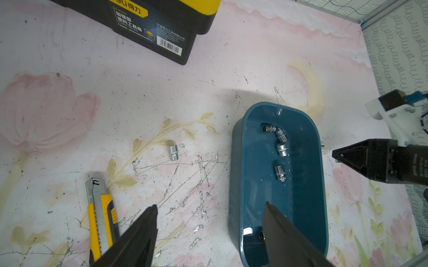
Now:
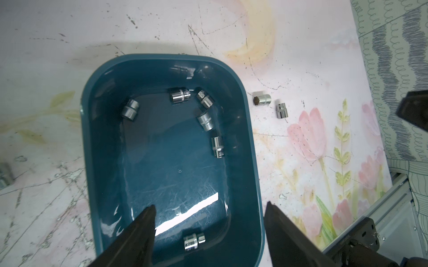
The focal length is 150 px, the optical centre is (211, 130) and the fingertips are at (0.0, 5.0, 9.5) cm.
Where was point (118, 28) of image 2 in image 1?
[238, 81]
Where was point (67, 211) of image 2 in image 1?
[197, 186]
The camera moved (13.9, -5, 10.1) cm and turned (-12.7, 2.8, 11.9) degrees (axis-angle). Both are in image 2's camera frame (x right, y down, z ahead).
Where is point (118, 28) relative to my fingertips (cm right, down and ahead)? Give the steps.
In image 1: (238, 81)
Lens distortion: small
Corrected for the turn = (238, 81) rotated by (12.7, -2.8, -11.9) degrees = (218, 37)
Disparity in x = 218 - 118 = 100 px
Pixels from centre = 218 - 211 = 7 px
Depth = (focal length · move right - pixels from centre · move ahead) / disparity = (150 · 13.9 - 7 · 10.1) / 100 = (2085 - 70.7) / 100 = 2014.3 / 100 = 20.1 cm
Right of the camera ≈ -12.4 cm
Down from the camera ≈ -12.8 cm
Offset = (right, down, depth) - fingertips = (-12.4, -12.8, 20.1) - (0.0, 5.0, 9.5) = (-12.4, -17.8, 10.6) cm
Between the fingers? no
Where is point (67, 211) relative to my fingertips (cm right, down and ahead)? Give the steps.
In image 1: (197, 186)
Lens distortion: small
Corrected for the turn = (197, 186) rotated by (12.7, -2.8, -11.9) degrees = (199, 153)
Disparity in x = 199 - 67 = 132 px
Pixels from centre = 199 - 211 = -12 px
Depth = (focal length · move right - pixels from centre · move ahead) / disparity = (150 · 13.9 - (-12) · 10.1) / 132 = (2085 - (-121.2)) / 132 = 2206.2 / 132 = 16.7 cm
Right of the camera ≈ -16.0 cm
Down from the camera ≈ 8.6 cm
Offset = (right, down, depth) - fingertips = (-16.0, 8.6, 16.7) - (0.0, 5.0, 9.5) = (-16.0, 3.6, 7.2) cm
Between the fingers? no
